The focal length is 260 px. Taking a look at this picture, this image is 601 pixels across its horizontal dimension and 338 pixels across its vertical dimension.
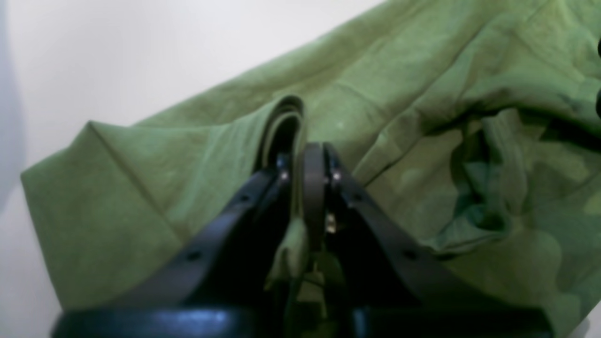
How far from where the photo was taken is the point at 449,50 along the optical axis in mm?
155

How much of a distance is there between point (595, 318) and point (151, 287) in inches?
7.88

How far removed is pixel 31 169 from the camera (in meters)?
0.156

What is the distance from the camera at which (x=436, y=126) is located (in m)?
0.147

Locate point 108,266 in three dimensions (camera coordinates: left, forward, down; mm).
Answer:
(106, 135, 51)

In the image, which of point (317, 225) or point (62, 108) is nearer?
point (317, 225)

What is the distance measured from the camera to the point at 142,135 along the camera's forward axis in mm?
149

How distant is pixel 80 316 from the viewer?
0.126 feet

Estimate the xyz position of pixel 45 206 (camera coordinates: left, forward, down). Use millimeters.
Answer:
(149, 144, 20)

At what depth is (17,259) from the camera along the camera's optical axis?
0.147 metres

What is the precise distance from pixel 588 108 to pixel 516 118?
0.104ft

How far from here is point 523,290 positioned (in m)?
0.129

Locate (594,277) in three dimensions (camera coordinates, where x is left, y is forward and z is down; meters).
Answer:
(-0.150, 0.128, 0.055)

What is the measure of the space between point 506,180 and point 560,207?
0.041 m

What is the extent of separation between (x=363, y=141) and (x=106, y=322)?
13.1 centimetres

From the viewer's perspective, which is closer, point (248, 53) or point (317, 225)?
point (317, 225)

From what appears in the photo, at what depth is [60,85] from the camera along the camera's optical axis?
0.168 metres

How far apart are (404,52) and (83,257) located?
0.219m

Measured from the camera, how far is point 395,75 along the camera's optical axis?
153 mm

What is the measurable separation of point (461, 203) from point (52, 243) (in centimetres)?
23.1

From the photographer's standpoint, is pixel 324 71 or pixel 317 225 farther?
pixel 324 71
